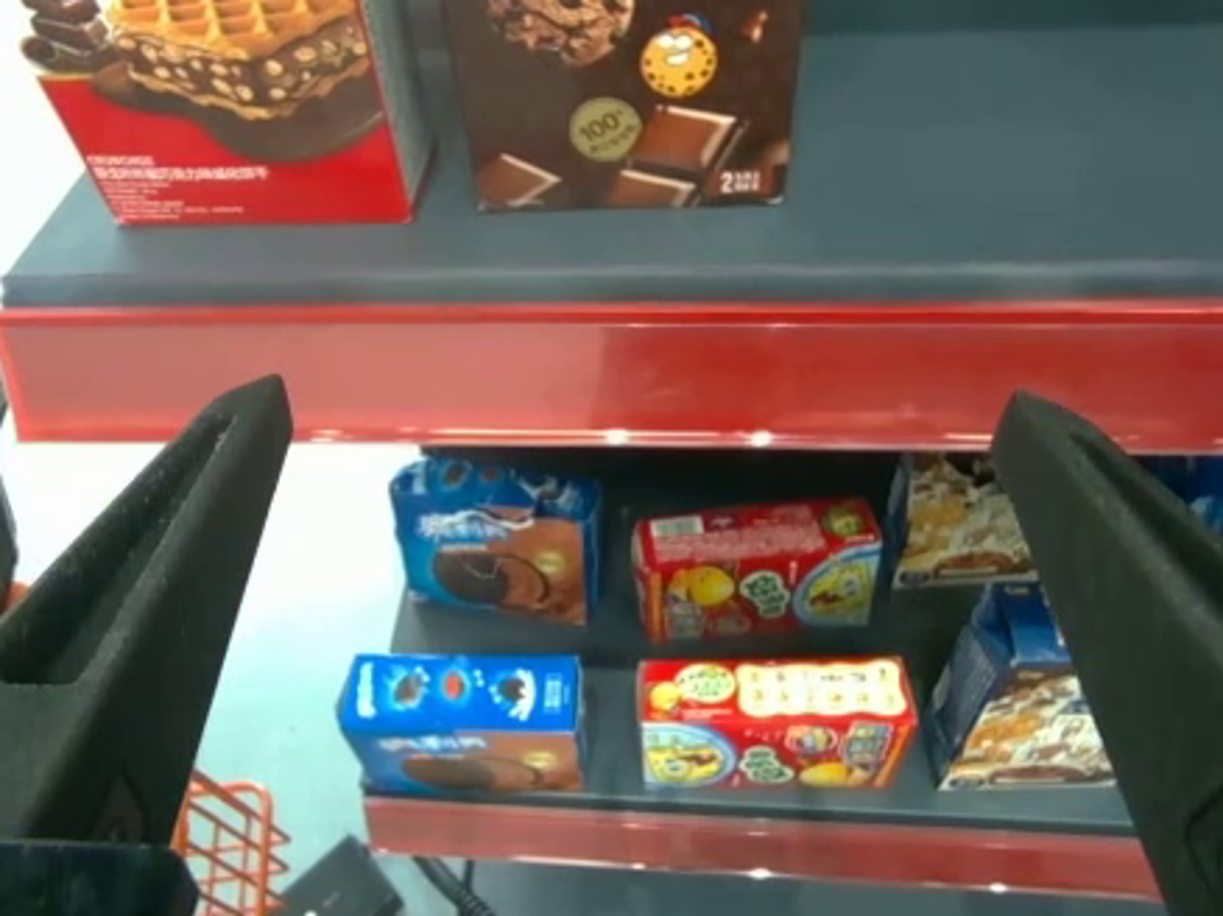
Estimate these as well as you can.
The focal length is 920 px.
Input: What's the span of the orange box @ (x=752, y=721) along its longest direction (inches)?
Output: 5.8
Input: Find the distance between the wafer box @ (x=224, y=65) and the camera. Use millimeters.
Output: 242
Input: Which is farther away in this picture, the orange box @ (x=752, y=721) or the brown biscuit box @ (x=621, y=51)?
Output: orange box
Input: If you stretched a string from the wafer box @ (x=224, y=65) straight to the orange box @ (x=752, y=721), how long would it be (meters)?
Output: 0.409
